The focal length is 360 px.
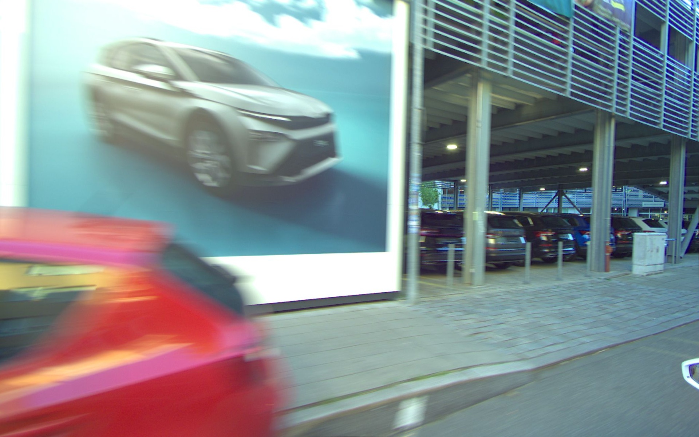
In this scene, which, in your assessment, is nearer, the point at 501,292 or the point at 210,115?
the point at 210,115

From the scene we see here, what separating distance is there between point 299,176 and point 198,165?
1345mm

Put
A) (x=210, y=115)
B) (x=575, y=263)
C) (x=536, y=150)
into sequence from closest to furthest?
(x=210, y=115) → (x=575, y=263) → (x=536, y=150)

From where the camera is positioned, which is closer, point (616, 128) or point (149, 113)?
point (149, 113)

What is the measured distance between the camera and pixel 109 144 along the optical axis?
4.04 m

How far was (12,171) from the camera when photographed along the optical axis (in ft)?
11.8

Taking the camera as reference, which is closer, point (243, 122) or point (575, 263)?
point (243, 122)

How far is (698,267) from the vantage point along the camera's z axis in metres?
11.3

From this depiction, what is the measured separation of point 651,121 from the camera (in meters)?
11.5

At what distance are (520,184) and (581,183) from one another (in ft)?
21.5

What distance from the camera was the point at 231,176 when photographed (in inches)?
184

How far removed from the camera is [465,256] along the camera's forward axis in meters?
7.98

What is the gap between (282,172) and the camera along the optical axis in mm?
5061

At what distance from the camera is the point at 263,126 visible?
4884 mm

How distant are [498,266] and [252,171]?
27.3ft

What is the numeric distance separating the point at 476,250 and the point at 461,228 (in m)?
1.15

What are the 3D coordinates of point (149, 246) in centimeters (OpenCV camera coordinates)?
(-93, 11, 165)

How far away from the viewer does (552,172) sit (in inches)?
1082

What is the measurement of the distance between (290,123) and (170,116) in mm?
1535

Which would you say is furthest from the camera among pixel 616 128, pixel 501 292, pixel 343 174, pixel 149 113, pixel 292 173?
pixel 616 128

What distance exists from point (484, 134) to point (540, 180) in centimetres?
2996

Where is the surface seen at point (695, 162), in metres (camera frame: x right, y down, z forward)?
(19.44, -3.19, 20.32)

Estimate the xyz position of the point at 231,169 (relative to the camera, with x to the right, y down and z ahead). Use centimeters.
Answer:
(-158, -65, 469)
